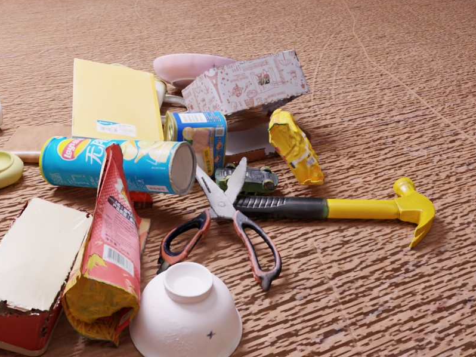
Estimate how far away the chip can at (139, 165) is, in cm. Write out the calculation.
Edge pixels: (38, 162), (196, 169)
Physical span across the view ≈ 21.2 cm
Span in pixels = √((196 − 38)² + (169 − 162)²) = 158 px
Focal length ≈ 550 px
Distance from the camera = focal length × physical span / span in pixels = 550 × 21.2 / 158 = 73.8 cm
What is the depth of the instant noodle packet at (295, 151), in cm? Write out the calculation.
Edge pixels: (273, 112), (322, 183)
Physical span across the view ≈ 12.7 cm
Span in pixels = √((322 − 273)² + (183 − 112)²) = 86 px
Distance from the camera = focal length × physical span / span in pixels = 550 × 12.7 / 86 = 81.2 cm
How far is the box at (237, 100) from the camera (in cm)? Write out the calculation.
Edge pixels: (225, 152), (306, 80)
Physical span across the view ≈ 18.1 cm
Span in pixels = √((306 − 225)² + (152 − 80)²) = 108 px
Distance from the camera = focal length × physical span / span in pixels = 550 × 18.1 / 108 = 92.2 cm
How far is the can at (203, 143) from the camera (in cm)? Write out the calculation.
Edge pixels: (210, 111), (210, 176)
Physical span across the view ≈ 9.5 cm
Span in pixels = 176 − 111 = 65 px
Distance from the camera = focal length × physical span / span in pixels = 550 × 9.5 / 65 = 80.4 cm
